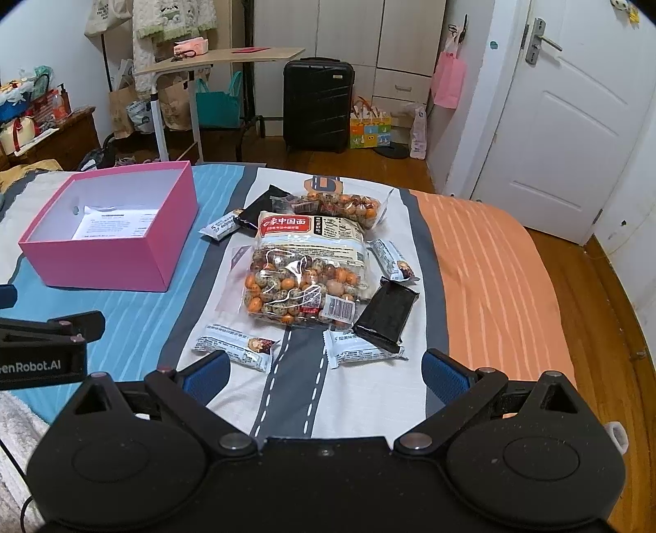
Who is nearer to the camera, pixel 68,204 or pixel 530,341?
Pixel 530,341 is in front.
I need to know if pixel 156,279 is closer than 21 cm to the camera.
No.
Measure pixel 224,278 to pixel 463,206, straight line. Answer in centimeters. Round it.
Around 50 cm.
